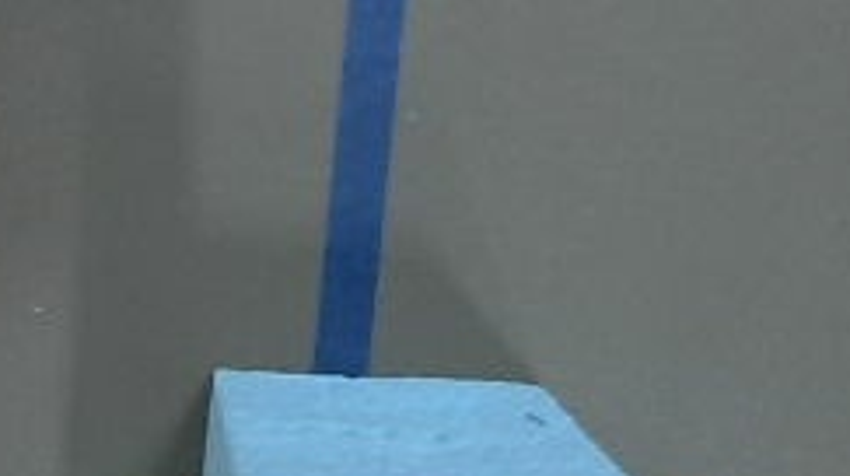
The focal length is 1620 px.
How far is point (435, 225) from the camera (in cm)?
27.8
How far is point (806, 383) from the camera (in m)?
0.286
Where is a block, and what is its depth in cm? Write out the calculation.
Location: (292, 435)
Opposite edges: (211, 433), (582, 433)
Apparent size = 582 - 211 = 371 px
Actual size ≈ 5.9 cm
Distance = focal length * actual size / apparent size = 1620 * 5.9 / 371 = 25.8 cm
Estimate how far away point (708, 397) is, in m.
0.285
